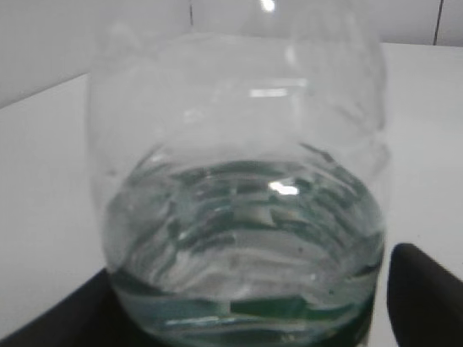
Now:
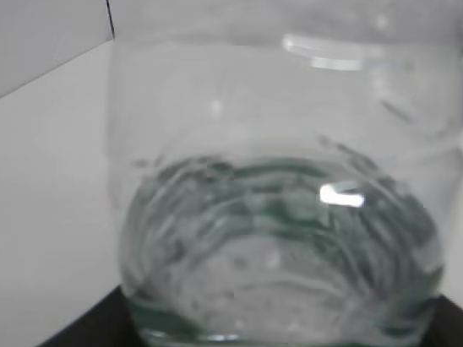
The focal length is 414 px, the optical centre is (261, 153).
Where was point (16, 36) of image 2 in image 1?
[105, 15]
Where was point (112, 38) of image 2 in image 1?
[189, 29]
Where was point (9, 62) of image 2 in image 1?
[97, 39]
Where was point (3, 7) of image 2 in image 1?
out of view
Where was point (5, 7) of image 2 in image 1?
out of view
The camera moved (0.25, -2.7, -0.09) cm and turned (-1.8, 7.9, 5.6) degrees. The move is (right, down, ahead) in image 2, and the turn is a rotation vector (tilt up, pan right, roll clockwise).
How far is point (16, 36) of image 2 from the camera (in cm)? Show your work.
Match in image 1: (105, 15)
Lens distortion: small
Corrected for the turn = (105, 15) rotated by (1.8, -7.9, -5.6) degrees = (19, 11)
Disparity in y = 11 - 36 = -25 px
Pixels from centre = 11 - 153 = -142 px
Depth = (focal length * move down - pixels from centre * move ahead) / disparity = (414 * (-2.7) - (-142) * (-0.09)) / (-25) = (-1117.8 - 12.78) / (-25) = -1130.58 / (-25) = 45.2 cm
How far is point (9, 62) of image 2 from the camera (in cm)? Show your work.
Match in image 1: (97, 39)
Lens distortion: small
Corrected for the turn = (97, 39) rotated by (1.8, -7.9, -5.6) degrees = (13, 37)
Disparity in y = 37 - 62 = -25 px
Pixels from centre = 37 - 153 = -116 px
Depth = (focal length * move down - pixels from centre * move ahead) / disparity = (414 * (-2.7) - (-116) * (-0.09)) / (-25) = (-1117.8 - 10.44) / (-25) = -1128.24 / (-25) = 45.1 cm
